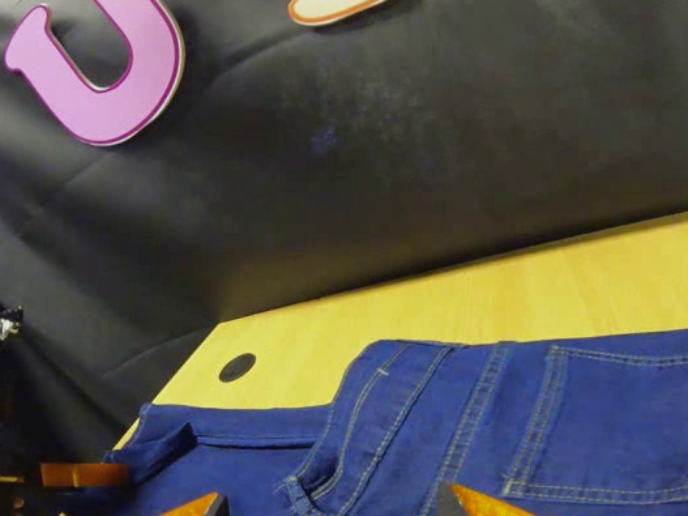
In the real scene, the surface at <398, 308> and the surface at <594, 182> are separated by 26.8 cm, point to point.
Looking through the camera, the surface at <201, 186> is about 48.3 cm away.
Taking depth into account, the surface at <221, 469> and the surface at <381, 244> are 32.2 cm apart.
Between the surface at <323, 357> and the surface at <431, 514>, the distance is 27.1 cm.
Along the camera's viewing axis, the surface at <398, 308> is 45.4 cm out.
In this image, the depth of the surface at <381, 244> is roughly 48.4 cm.
